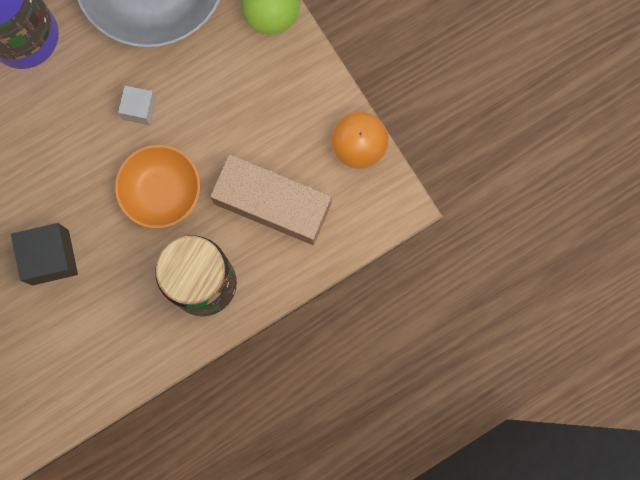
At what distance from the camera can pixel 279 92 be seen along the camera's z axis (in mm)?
1394

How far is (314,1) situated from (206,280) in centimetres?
96.4

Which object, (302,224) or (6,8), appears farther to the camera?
(302,224)

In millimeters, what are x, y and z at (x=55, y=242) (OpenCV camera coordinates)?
(-305, 3, 1312)

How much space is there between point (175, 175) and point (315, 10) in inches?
30.28

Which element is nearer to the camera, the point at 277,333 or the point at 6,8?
the point at 6,8

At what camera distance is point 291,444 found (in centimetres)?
193.8

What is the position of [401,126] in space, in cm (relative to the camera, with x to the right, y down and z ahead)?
(14.4, -20.1, 201.7)

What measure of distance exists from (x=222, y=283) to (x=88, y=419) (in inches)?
10.16

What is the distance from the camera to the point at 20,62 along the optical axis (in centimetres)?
137.5

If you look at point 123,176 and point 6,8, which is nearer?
point 6,8

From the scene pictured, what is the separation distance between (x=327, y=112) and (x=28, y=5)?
0.37 meters

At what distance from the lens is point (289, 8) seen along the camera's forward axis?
1352 millimetres

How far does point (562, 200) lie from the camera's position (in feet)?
6.55

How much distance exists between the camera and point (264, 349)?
6.436 ft

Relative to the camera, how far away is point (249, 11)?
1353mm

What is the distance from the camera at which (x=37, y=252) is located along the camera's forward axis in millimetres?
1311
